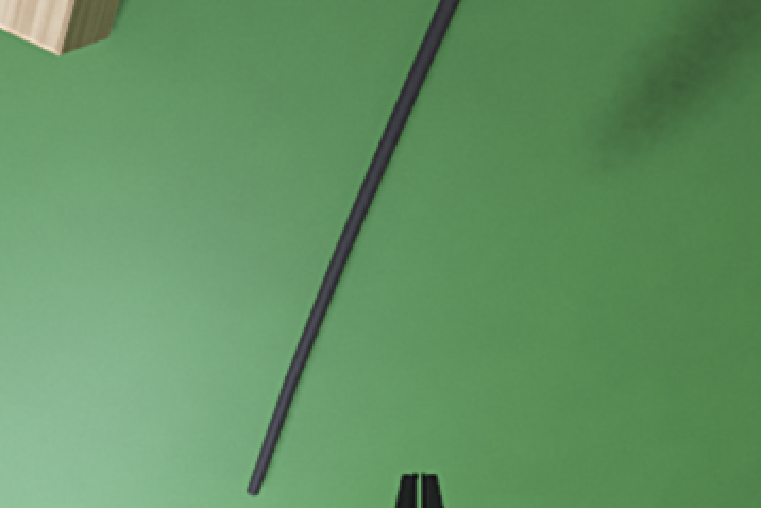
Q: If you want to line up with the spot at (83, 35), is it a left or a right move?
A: Left
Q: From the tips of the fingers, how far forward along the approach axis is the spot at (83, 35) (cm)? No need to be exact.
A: 3 cm
